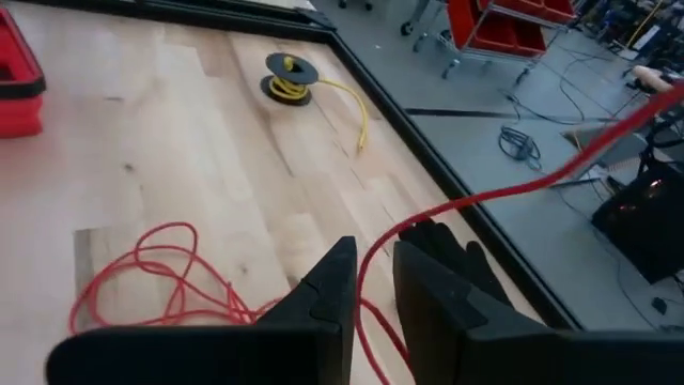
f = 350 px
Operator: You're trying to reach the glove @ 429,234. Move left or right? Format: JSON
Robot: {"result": "right"}
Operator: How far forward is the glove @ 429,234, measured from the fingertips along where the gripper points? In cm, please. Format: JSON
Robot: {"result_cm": 20.4}
